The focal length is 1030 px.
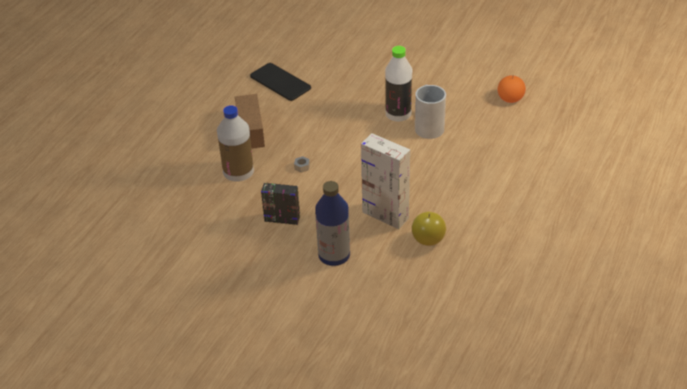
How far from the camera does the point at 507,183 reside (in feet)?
7.339

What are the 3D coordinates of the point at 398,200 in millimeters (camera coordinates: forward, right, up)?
(2087, 112, -12)

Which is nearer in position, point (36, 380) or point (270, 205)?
point (36, 380)

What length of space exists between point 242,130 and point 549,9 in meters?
0.989

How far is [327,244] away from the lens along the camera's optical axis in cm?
203.4

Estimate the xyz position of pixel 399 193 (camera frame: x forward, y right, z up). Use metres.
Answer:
(2.076, 0.113, 0.002)

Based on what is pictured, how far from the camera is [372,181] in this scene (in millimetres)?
2103

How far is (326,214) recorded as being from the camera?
6.510 ft

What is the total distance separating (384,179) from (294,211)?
20.3 centimetres

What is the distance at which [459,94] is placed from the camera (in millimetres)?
2470

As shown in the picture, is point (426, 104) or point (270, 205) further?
point (426, 104)

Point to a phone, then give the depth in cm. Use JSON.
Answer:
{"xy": [280, 81], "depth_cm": 251.5}

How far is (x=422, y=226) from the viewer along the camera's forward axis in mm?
2067

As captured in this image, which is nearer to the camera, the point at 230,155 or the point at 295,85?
the point at 230,155

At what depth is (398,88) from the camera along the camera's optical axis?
233.7cm

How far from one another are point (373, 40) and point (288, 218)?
0.690 meters

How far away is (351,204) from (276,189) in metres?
0.180

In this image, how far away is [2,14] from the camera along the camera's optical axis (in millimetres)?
2784
